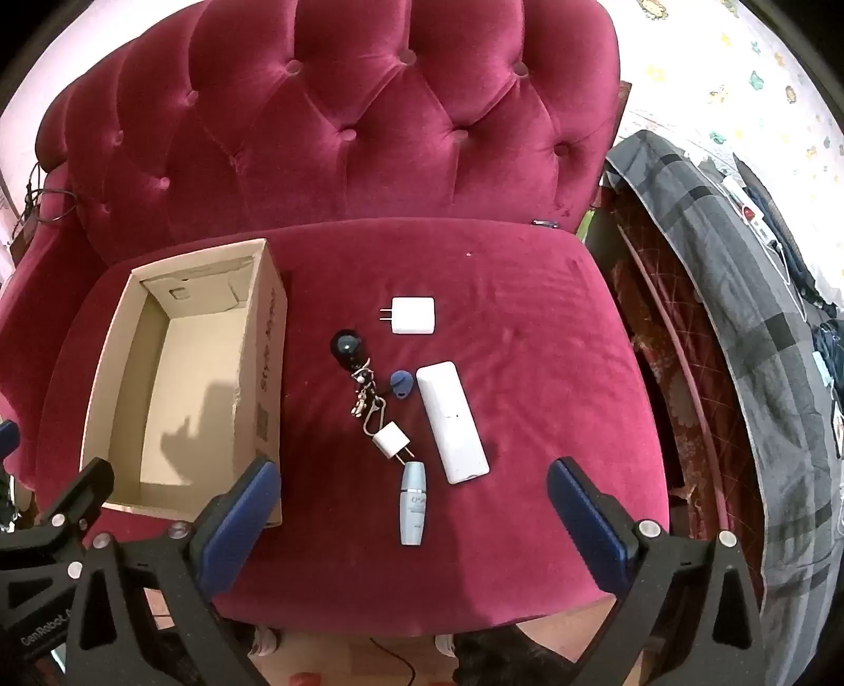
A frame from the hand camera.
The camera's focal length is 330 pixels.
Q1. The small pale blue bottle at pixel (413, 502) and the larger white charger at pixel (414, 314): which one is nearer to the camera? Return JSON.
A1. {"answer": "small pale blue bottle"}

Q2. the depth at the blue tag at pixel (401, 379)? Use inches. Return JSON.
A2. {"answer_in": 14.6}

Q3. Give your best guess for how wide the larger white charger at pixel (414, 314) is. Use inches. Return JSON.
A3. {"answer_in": 2.1}

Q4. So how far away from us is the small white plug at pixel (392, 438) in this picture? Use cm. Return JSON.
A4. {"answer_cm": 32.8}

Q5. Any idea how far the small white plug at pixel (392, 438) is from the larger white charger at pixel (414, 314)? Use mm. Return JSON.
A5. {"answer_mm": 147}

